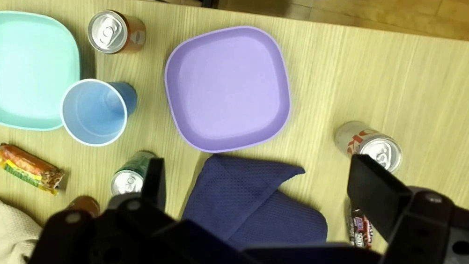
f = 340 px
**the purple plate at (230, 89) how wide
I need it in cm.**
18.4 centimeters.

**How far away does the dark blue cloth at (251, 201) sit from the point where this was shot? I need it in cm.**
54.5 centimeters.

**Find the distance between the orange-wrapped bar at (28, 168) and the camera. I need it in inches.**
23.1 inches.

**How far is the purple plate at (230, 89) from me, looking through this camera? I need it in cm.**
54.7 centimeters.

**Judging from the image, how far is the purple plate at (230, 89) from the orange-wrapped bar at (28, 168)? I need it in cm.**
36.6 centimeters.

